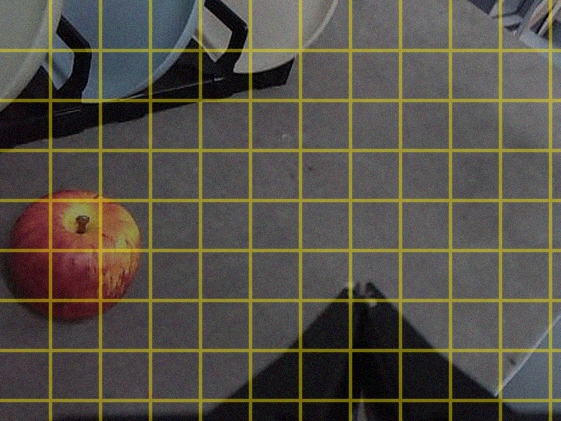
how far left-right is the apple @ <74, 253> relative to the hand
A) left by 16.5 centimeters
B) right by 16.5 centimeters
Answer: A) left by 16.5 centimeters
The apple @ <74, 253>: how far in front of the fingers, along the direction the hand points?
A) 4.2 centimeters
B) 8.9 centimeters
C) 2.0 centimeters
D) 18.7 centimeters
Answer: D) 18.7 centimeters
